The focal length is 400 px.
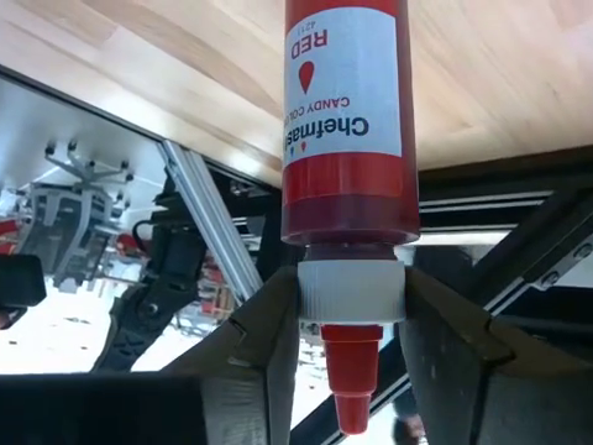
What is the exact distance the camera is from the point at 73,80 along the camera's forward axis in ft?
0.727

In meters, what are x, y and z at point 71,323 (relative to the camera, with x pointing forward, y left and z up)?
(3.270, 1.784, -0.799)

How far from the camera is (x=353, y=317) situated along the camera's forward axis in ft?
0.312

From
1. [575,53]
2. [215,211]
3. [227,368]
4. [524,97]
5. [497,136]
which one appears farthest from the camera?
[215,211]

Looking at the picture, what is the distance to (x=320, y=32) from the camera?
0.103 metres

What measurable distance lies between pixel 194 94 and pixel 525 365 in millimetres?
196

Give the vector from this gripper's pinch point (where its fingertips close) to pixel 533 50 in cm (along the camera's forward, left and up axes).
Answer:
(2.2, -6.3, 7.7)

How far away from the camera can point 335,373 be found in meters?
0.100

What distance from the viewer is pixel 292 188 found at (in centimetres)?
10.5

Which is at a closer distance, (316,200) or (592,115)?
(316,200)

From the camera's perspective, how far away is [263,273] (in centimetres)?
33.0

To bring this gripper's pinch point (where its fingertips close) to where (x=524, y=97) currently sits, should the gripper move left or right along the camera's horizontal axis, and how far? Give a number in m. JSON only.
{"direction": "right", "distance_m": 0.075}

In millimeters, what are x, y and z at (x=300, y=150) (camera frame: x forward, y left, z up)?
(104, -1, 19)

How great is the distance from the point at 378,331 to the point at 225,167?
0.777 ft

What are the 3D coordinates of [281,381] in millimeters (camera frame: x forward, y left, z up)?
(76, 3, -30)

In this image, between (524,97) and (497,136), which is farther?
(497,136)

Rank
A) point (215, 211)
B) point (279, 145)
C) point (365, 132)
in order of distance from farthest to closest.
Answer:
1. point (215, 211)
2. point (279, 145)
3. point (365, 132)

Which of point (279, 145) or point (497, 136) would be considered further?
point (279, 145)

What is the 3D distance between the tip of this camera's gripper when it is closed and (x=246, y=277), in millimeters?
228

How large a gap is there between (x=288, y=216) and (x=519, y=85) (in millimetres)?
111

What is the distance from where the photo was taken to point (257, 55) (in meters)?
0.167

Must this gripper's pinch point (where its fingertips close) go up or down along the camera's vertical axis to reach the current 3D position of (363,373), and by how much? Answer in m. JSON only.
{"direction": "down", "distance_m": 0.019}

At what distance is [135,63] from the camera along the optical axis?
193 mm

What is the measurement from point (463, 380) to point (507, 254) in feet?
0.479

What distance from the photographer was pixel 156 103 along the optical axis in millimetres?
230

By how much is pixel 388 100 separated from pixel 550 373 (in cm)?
7.1

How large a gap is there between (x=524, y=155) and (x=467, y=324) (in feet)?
0.536
